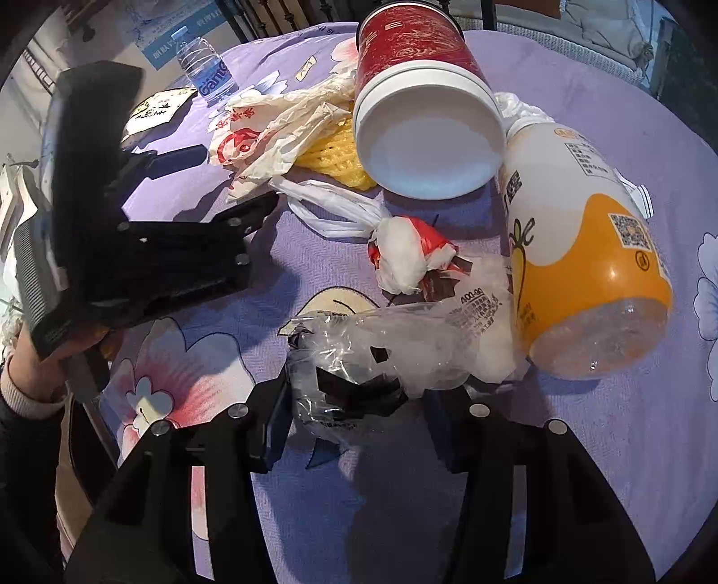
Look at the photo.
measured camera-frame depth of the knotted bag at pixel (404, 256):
10.6 centimetres
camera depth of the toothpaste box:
No toothpaste box in this image
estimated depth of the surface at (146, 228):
8.8 centimetres
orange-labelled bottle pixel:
(584, 252)
